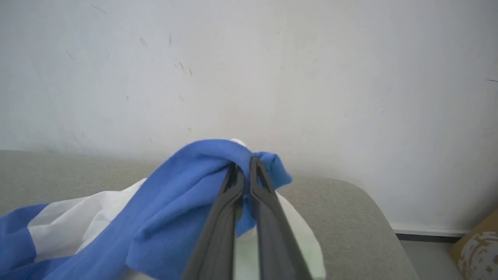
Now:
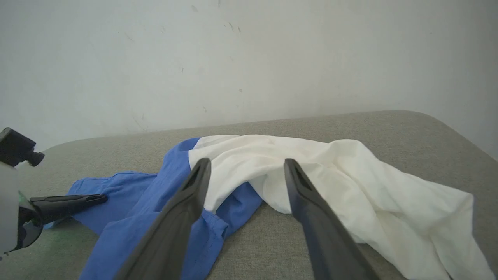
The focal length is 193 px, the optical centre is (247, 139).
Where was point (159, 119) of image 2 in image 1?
[100, 141]
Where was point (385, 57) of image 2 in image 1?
[335, 125]
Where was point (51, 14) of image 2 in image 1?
out of view
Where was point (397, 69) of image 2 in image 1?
[345, 138]
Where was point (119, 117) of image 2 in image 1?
[57, 131]
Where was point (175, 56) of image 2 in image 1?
[119, 83]
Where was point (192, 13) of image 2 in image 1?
[140, 45]
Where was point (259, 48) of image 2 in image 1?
[210, 93]
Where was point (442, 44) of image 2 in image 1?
[390, 123]
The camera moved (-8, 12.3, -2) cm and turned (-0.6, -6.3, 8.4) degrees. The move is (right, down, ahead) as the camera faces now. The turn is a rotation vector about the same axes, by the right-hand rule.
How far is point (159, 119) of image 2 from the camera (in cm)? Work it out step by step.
Same point in image 1: (100, 141)
Lens distortion: small
Corrected for the turn = (100, 141) rotated by (0.6, 6.3, -8.4) degrees = (133, 157)
Parallax in y = 157 - 119 = 38 px
Pixels from centre = 157 - 139 = 18 px
Depth = (focal length * move down - pixels from centre * move ahead) / parallax = (193 * 12.3 - 18 * (-2)) / 38 = (2373.9 - (-36)) / 38 = 2409.9 / 38 = 63.4 cm
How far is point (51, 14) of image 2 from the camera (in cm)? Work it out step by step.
Same point in image 1: out of view, so can't triangulate
Estimated depth ~ 48.0 cm
